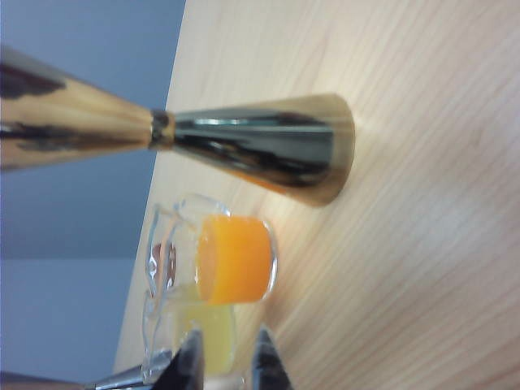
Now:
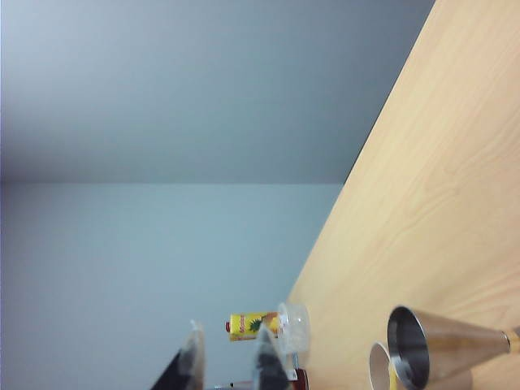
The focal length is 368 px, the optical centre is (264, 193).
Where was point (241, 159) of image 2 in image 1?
[87, 233]
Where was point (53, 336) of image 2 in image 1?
out of view
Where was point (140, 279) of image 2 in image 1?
out of view
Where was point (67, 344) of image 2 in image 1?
out of view
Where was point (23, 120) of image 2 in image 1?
out of view
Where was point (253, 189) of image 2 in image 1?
[101, 266]
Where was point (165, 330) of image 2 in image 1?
out of view
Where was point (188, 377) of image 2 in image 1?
on the gripper
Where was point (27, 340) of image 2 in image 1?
out of view
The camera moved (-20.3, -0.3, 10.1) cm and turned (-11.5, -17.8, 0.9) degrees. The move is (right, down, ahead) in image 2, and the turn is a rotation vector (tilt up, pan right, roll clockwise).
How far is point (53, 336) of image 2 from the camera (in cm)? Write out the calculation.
In image 1: out of view, so can't triangulate
Estimated depth ≈ 211.9 cm
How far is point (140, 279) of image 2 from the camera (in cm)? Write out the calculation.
In image 1: out of view, so can't triangulate
Estimated depth ≈ 237.8 cm
